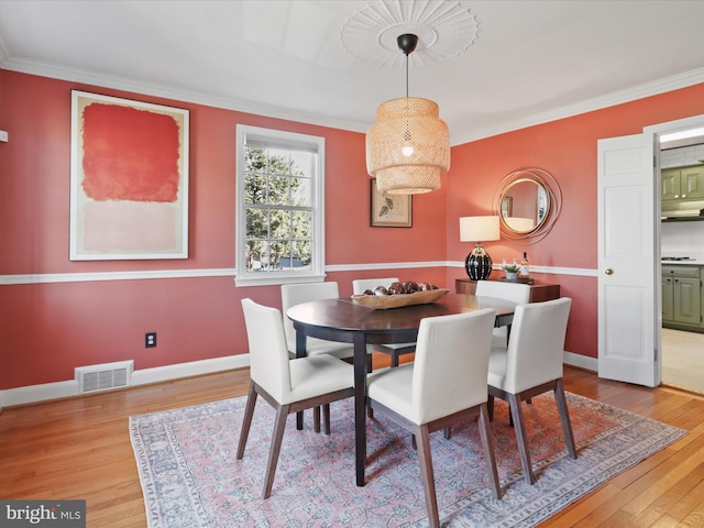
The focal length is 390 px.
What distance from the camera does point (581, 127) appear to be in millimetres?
3764

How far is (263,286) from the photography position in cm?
392

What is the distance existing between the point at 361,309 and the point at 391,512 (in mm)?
1050

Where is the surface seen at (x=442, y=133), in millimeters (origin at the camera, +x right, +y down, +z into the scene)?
(542, -779, 2357)

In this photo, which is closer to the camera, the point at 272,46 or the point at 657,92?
the point at 272,46

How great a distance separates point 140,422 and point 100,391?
2.66 feet

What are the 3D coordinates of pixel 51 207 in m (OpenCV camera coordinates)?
(-2.27, -0.43, 2.97)

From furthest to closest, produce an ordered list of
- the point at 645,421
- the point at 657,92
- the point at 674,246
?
the point at 674,246, the point at 657,92, the point at 645,421

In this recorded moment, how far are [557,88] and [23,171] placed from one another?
4.26 metres

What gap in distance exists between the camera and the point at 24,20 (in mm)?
2350

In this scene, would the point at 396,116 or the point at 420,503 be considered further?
the point at 396,116

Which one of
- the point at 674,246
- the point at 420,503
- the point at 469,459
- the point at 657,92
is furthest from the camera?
the point at 674,246

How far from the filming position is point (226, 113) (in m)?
3.67

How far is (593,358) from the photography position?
3738mm

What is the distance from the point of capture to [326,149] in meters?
4.25

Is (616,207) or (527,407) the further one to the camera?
(616,207)

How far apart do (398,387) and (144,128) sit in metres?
2.94

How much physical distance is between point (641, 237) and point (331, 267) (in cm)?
284

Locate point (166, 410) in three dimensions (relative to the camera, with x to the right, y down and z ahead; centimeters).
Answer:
(-133, 105, 283)

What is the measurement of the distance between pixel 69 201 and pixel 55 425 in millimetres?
1608

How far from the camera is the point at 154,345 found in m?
3.39

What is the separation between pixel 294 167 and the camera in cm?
415

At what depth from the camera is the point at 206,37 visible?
2531 mm
